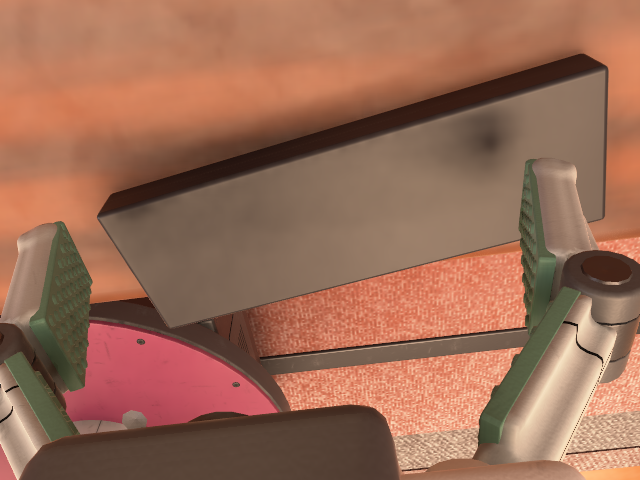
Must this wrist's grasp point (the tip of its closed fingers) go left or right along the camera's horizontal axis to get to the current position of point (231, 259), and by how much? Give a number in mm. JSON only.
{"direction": "left", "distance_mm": 27}

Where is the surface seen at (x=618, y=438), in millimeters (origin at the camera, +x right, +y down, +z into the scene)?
(613, 408, 1033)

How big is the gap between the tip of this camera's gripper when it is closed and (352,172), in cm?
3.1

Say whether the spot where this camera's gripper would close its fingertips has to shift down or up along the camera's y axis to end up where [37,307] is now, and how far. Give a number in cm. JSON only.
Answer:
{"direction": "down", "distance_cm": 2.1}

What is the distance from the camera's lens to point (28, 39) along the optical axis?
0.537ft

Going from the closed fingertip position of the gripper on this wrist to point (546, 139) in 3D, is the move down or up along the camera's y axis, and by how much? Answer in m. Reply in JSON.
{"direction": "up", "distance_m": 0.029}

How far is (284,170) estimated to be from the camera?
17.3cm

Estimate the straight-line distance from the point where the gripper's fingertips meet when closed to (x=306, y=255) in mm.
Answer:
37

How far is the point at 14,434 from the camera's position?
0.096 metres

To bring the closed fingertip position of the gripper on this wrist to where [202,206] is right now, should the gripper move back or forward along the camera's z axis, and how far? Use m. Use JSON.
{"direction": "forward", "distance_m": 0.022}

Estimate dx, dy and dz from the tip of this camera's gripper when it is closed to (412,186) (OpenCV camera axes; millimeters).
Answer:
(40, -14, 20)

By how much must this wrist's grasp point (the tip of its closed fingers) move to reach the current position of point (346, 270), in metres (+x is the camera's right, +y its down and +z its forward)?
(0.018, 0.017, 0.040)

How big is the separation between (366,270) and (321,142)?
55 millimetres

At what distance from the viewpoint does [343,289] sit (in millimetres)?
779

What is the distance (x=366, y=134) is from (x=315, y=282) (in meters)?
0.064

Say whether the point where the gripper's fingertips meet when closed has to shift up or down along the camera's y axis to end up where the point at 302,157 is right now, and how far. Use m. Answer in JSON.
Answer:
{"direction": "up", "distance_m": 0.023}

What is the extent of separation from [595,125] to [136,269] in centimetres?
17.2

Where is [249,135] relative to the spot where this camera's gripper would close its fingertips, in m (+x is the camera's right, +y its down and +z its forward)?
(-0.018, -0.033, 0.026)

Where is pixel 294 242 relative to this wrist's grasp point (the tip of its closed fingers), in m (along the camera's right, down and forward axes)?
(-0.002, 0.006, 0.032)

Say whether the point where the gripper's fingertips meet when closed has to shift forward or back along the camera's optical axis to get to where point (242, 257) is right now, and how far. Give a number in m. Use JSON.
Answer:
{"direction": "forward", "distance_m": 0.035}
